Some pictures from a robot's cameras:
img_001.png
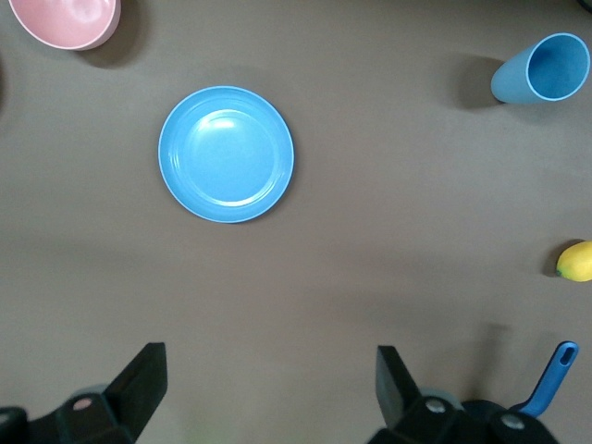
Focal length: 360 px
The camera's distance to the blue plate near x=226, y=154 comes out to 0.541 metres.
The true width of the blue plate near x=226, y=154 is 0.203 metres.
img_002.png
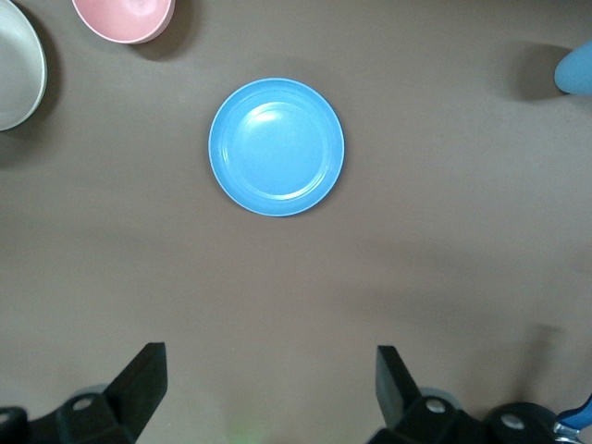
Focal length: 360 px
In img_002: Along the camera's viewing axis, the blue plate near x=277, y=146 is 0.538 metres out.
